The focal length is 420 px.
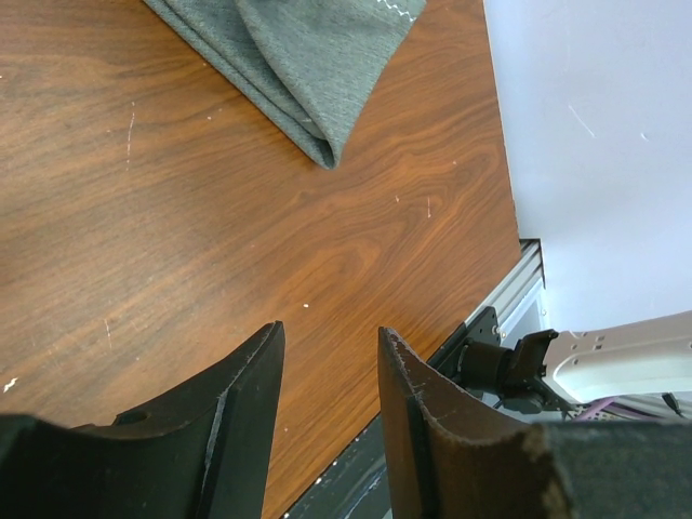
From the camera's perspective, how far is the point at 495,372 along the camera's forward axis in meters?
0.515

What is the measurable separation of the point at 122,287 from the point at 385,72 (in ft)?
1.079

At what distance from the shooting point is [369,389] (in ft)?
1.484

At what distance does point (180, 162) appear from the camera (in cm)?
29.4

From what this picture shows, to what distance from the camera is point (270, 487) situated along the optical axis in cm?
36.7

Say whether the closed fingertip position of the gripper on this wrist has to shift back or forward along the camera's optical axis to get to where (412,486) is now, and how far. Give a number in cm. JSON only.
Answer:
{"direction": "back", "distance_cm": 7.8}

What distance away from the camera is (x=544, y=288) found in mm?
773

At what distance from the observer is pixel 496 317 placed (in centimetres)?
65.2

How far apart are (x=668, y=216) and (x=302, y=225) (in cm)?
54.8

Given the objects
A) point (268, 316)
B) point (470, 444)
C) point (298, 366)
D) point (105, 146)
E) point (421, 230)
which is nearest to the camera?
point (470, 444)

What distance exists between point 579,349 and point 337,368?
0.252m

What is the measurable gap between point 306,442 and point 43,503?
388 millimetres

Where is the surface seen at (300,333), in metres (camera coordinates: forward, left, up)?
(0.380, 0.048, -0.064)

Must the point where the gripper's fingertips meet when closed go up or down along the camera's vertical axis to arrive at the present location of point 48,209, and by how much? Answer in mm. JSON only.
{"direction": "up", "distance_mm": 56}

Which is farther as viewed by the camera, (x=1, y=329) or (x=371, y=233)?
(x=371, y=233)

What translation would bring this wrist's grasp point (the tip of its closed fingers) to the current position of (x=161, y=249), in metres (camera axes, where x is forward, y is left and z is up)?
(0.141, 0.124, 0.034)

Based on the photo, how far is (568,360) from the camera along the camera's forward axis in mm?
437

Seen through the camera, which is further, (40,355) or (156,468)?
(40,355)

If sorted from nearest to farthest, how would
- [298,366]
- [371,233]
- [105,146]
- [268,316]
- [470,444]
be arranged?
[470,444]
[105,146]
[268,316]
[298,366]
[371,233]

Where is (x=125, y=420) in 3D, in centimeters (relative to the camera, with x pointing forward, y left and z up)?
(6.9, 3.7, -2.6)

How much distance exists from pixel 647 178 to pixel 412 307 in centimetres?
40.2

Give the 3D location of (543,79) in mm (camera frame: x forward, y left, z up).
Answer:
(623, -284, 274)

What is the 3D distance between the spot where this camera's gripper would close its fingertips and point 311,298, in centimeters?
24.1

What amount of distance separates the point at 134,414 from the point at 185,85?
0.917 ft

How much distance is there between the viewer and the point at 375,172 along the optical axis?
1.438ft

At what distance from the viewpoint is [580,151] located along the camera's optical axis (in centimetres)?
63.6

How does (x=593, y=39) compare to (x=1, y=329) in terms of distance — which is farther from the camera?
(x=593, y=39)
